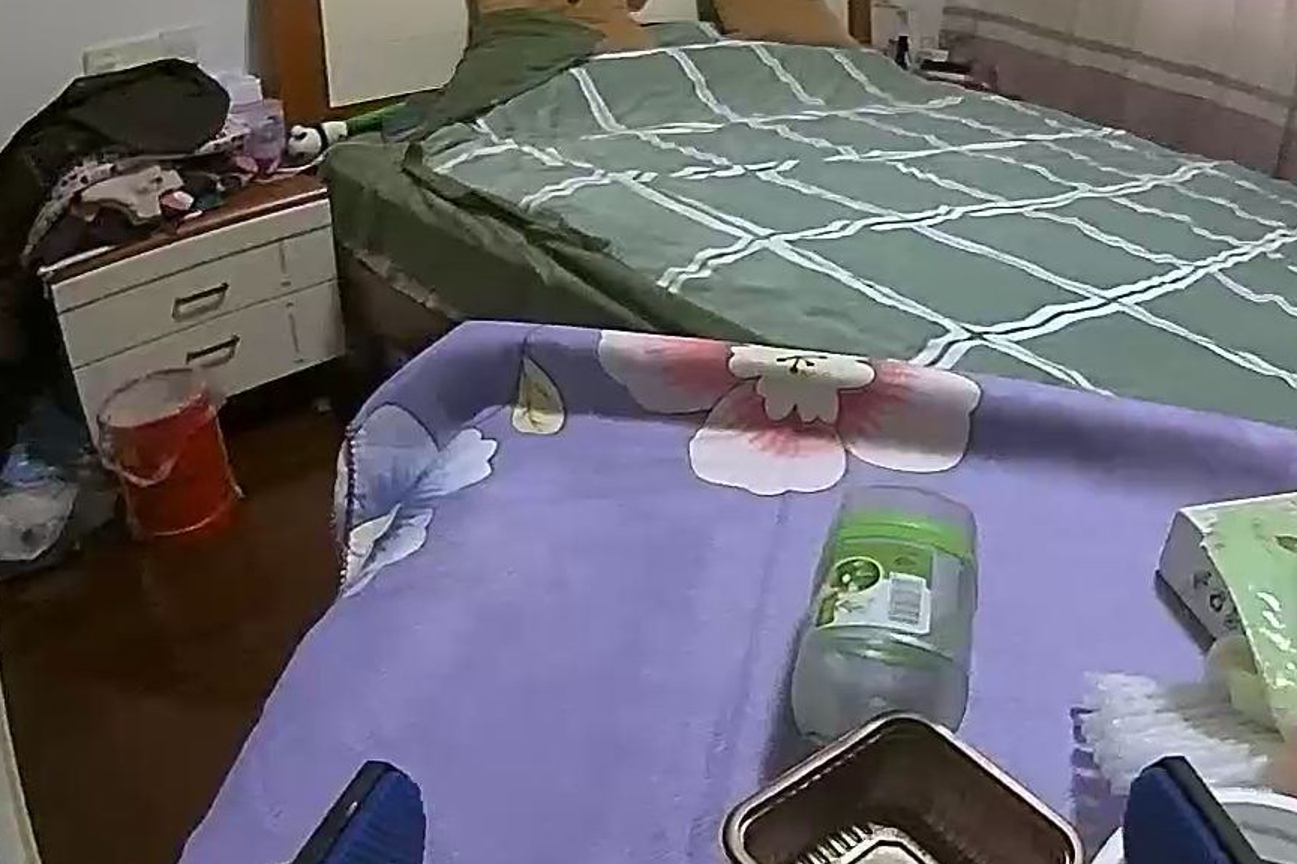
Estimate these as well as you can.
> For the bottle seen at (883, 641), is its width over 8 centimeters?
no
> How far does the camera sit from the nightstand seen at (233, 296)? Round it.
~151 centimeters
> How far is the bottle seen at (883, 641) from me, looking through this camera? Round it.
~24 centimeters
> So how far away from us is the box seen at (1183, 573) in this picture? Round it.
~33 centimeters
